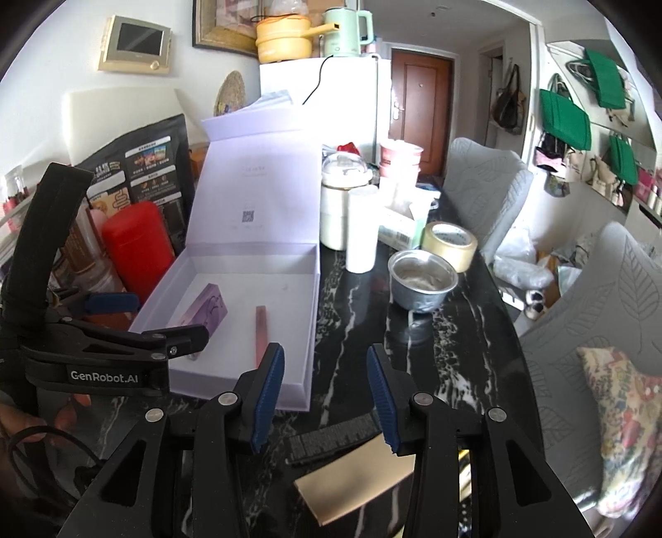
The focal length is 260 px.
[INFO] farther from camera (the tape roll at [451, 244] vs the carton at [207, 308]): tape roll
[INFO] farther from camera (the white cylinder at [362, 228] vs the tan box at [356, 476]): white cylinder
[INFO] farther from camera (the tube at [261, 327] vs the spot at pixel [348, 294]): spot at pixel [348, 294]
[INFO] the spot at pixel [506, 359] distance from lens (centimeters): 27
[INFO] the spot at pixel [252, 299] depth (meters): 0.36
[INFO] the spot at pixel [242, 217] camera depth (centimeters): 38
